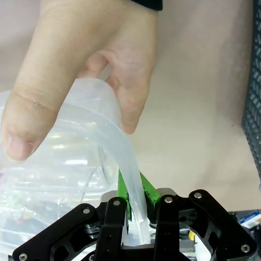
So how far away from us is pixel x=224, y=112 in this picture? It's about 11.5 inches away.
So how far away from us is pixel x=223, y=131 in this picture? It's about 12.3 inches away.
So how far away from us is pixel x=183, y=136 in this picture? It's about 12.8 inches away.
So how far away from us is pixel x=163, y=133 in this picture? It's about 12.9 inches away.
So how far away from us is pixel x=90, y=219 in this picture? It's about 4.0 inches away.
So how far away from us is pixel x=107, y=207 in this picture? It's about 4.2 inches away.
